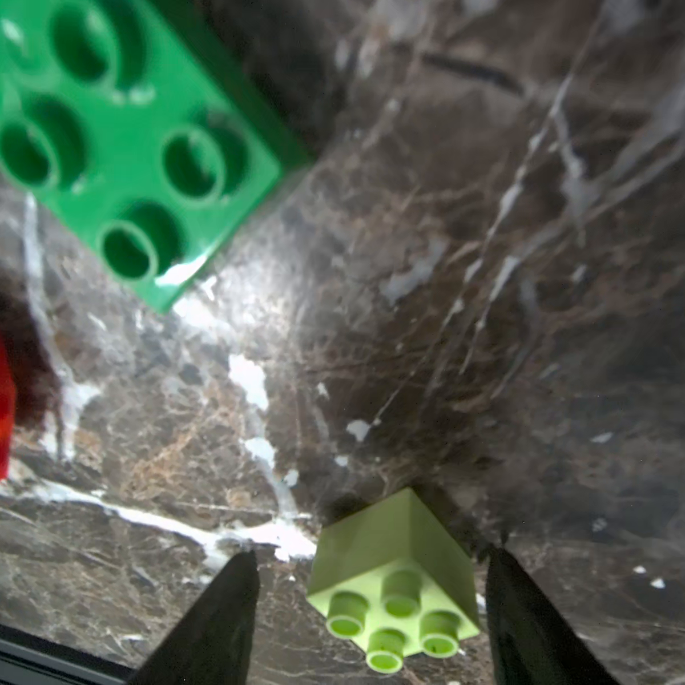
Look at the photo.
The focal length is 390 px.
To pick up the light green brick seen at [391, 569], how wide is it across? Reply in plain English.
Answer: For the light green brick seen at [391, 569], the width is 1.4 inches.
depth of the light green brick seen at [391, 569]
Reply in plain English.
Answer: Relative to the camera, the light green brick seen at [391, 569] sits at a depth of 3.4 inches.
